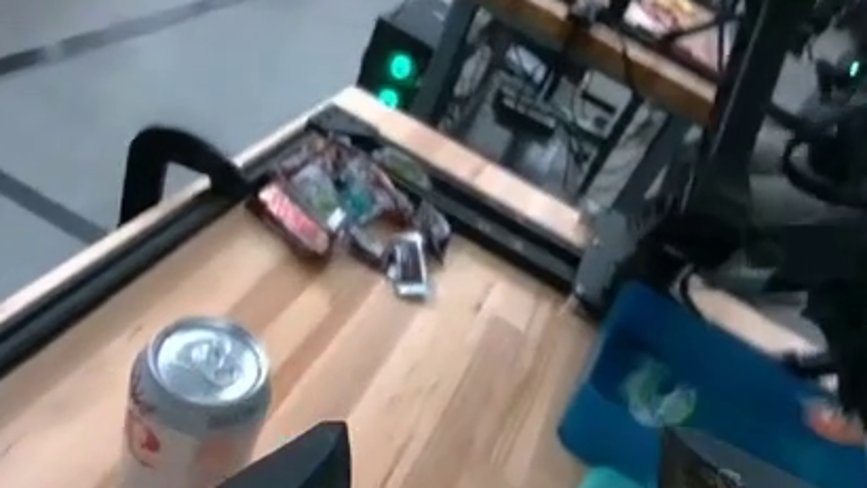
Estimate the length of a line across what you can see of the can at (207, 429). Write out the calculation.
True span ≈ 5.8 cm
Edge pixels: (127, 420), (255, 435)
Span in pixels = √((255 - 127)² + (435 - 420)²) = 129 px
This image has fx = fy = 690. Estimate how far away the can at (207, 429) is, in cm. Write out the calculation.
Depth = focal length · true span / span in pixels = 690 · 5.8 / 129 = 31.0 cm
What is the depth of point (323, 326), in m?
0.54
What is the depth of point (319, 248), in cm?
58.5
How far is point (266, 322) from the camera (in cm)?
52.2
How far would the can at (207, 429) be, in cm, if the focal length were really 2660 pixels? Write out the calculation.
Depth = focal length · true span / span in pixels = 2660 · 5.8 / 129 = 119.6 cm
